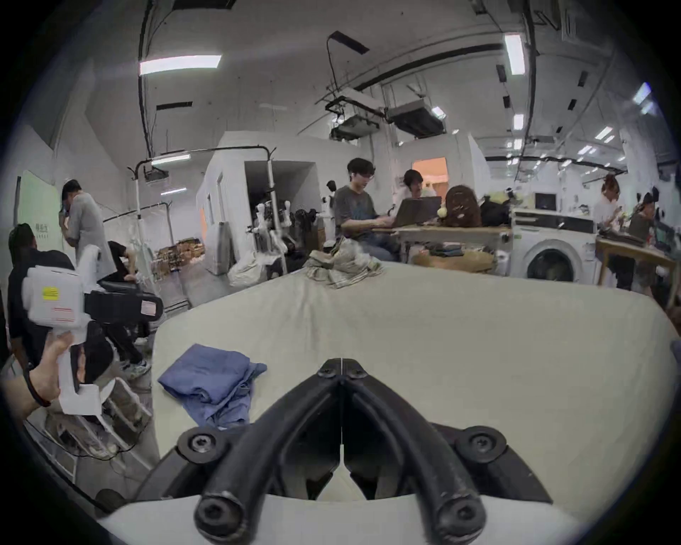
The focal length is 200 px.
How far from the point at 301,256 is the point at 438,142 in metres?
5.282

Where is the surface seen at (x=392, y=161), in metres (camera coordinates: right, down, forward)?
(1.581, -3.403, 5.457)

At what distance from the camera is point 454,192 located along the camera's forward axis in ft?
3.509

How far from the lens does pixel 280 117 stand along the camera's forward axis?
4.659 m

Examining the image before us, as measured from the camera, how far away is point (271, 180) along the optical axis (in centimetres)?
129.5

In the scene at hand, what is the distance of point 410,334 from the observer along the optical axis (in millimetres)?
447

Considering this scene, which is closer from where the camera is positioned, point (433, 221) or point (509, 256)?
point (509, 256)

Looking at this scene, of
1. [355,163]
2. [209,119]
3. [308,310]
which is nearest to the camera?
[308,310]

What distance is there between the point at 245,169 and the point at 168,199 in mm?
3414

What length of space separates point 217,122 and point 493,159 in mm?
8586

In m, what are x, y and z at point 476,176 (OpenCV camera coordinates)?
(3.936, -2.786, 4.546)

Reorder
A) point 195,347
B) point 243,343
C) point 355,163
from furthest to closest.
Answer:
point 355,163 > point 243,343 > point 195,347

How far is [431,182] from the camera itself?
5301 millimetres

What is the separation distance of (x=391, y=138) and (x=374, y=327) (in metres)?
6.601

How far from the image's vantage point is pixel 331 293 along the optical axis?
745 millimetres

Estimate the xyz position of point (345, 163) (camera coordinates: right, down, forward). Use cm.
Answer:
(14.0, -317.4, 529.1)

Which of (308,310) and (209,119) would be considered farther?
(209,119)

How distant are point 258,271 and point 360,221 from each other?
2180 millimetres

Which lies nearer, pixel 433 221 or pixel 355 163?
pixel 433 221

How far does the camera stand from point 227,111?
146.58 inches

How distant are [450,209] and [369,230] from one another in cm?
65.6

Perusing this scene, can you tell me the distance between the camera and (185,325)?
581 mm

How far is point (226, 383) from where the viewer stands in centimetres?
28.6
